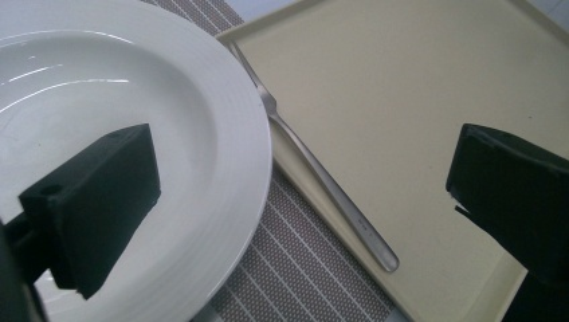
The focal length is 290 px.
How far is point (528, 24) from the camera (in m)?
0.338
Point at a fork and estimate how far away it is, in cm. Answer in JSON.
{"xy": [372, 239], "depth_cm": 18.7}
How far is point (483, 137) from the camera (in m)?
0.076
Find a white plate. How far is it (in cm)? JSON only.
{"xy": [112, 66], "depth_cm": 18.6}
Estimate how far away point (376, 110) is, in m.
0.233
